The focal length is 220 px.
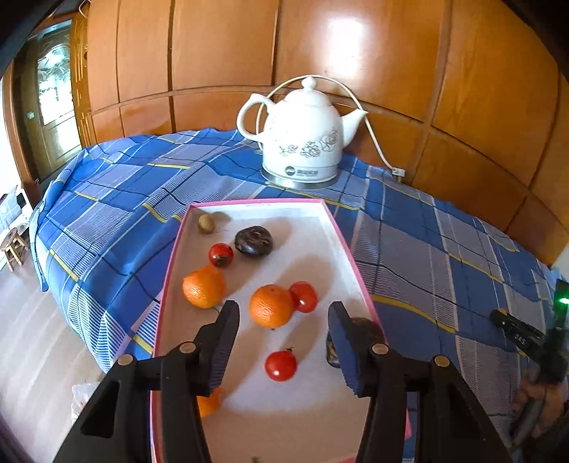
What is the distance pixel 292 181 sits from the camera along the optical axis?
0.37 metres

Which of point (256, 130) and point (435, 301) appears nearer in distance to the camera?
point (435, 301)

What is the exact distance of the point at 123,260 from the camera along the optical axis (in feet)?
0.75

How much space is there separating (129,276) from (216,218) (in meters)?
0.14

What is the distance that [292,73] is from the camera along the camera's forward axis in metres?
0.40

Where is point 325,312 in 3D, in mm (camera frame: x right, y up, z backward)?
(42, -63, -208)

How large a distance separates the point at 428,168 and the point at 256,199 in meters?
0.44

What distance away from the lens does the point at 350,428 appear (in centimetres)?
12.6

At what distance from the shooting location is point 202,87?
49.7 centimetres

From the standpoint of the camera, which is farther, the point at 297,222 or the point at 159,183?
the point at 159,183

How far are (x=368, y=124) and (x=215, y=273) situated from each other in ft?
1.28

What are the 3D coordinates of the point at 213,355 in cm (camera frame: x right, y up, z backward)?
(-2.6, -4.0, -7.1)

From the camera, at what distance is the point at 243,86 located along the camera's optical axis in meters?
0.47

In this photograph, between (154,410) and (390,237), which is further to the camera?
(390,237)

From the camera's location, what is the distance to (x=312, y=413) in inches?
5.41

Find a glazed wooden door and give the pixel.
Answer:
(53, 99)

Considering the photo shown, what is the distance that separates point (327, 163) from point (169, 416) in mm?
382

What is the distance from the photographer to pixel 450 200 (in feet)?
1.46
